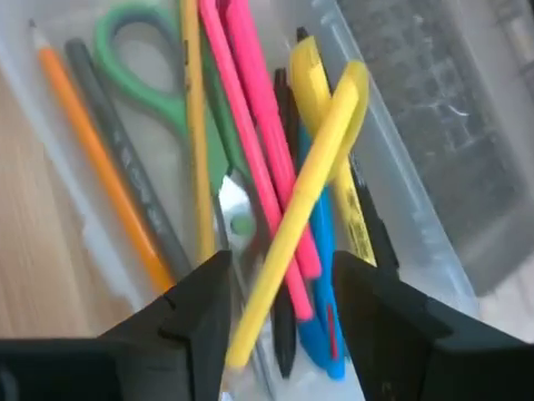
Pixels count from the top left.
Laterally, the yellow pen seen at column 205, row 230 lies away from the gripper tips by 3 cm to the left.
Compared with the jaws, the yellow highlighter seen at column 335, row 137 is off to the right.
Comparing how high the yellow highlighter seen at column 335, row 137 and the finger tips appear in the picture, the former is higher.
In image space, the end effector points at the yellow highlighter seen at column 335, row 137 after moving up.
